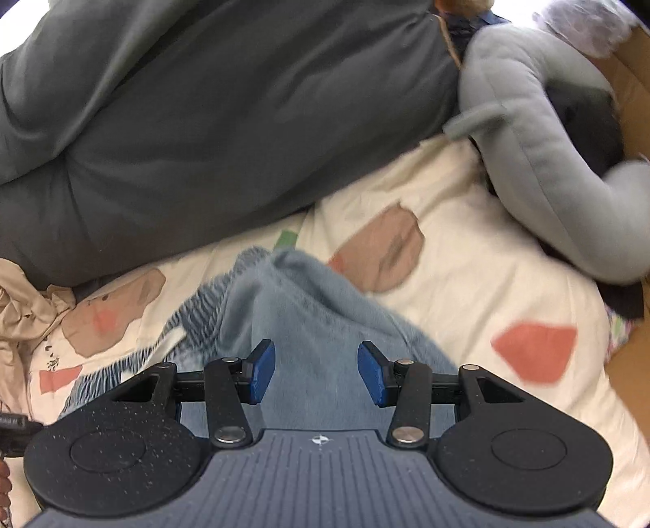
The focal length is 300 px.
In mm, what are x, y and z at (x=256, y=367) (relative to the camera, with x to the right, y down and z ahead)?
(-24, 33, 104)

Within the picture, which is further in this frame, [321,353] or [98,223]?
[98,223]

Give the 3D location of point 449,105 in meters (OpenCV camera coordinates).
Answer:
(0.132, -0.179, 0.261)

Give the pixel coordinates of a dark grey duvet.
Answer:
(211, 122)

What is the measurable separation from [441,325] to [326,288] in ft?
0.306

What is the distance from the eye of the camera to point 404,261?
253 millimetres

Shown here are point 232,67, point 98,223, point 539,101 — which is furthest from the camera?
point 98,223

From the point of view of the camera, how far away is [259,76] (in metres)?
0.232

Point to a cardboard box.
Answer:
[634,94]

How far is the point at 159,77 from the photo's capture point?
21.2 centimetres

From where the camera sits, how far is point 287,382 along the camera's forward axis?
204 millimetres

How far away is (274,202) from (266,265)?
0.370 feet

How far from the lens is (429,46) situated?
224 mm

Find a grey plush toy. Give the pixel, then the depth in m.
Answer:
(540, 154), 0.176 m

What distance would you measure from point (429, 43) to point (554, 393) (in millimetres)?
340

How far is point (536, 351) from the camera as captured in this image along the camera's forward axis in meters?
0.188

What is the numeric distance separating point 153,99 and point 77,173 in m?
0.159

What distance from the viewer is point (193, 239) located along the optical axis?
1.131 ft

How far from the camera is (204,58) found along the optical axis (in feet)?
0.689
